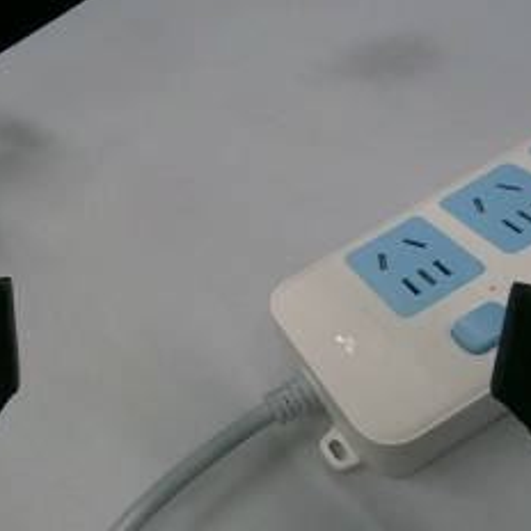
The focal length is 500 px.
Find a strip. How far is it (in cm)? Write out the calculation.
Location: (509, 266)
Edge pixels: (360, 239), (473, 430)
Size in pixels = √((473 − 360)² + (430 − 239)²) = 222 px
Physical size ≈ 7.3 cm
Distance from the camera = focal length × physical size / size in pixels = 500 × 7.3 / 222 = 16.4 cm
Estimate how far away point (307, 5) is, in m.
0.389
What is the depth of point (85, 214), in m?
0.302
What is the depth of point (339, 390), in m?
0.152
